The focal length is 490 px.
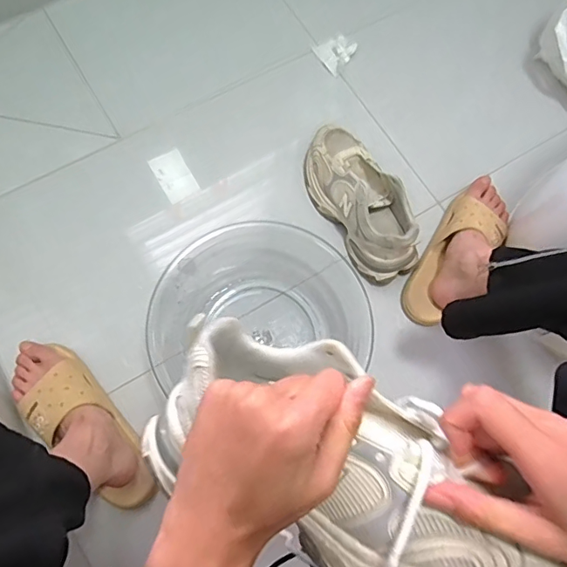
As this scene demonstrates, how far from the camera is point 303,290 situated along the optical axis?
835 millimetres

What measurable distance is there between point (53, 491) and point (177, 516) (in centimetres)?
28.2

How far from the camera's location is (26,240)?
33.60 inches

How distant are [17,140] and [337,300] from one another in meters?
0.668

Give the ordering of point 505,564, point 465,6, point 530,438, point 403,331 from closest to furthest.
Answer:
point 530,438 < point 505,564 < point 403,331 < point 465,6

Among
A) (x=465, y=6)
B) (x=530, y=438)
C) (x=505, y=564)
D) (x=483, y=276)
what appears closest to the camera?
(x=530, y=438)

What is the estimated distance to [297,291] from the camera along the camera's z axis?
83.5 centimetres

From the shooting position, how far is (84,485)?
0.547m

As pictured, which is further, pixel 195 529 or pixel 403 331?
pixel 403 331

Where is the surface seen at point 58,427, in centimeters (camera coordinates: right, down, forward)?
(-31.5, 20.2, 68.1)

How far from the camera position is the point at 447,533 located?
0.942 feet

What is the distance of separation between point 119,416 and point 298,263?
0.375 metres

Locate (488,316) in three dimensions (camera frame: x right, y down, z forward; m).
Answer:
(0.258, 0.041, 0.613)

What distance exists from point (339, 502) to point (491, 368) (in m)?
0.578

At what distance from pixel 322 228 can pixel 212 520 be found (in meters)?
0.664

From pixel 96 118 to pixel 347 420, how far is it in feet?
2.847

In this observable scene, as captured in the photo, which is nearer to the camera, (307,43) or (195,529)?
(195,529)

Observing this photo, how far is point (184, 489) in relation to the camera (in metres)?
0.276

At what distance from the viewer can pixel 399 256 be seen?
0.785 m

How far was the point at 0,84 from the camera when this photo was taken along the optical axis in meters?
0.956

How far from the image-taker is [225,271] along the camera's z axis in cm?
83.0

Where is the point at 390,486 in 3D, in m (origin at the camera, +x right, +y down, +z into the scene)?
(0.064, 0.121, 0.291)

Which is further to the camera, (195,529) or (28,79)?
(28,79)
